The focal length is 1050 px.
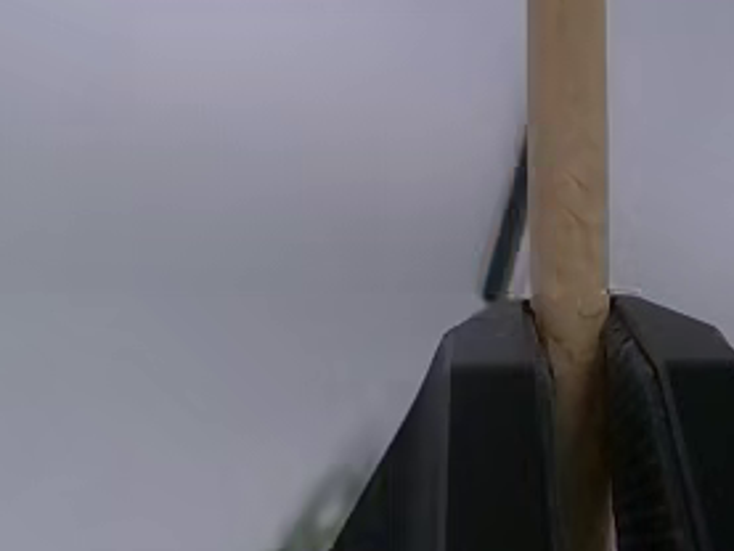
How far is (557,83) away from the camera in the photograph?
0.096 metres

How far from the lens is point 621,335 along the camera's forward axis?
8.6cm

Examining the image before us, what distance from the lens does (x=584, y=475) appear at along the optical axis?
9.0 cm

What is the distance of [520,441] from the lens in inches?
2.72

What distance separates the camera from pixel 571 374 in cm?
9.2

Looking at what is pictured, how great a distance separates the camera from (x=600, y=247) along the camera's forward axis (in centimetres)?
9.4

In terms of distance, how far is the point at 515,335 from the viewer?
85mm

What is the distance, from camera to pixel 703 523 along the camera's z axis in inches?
2.54
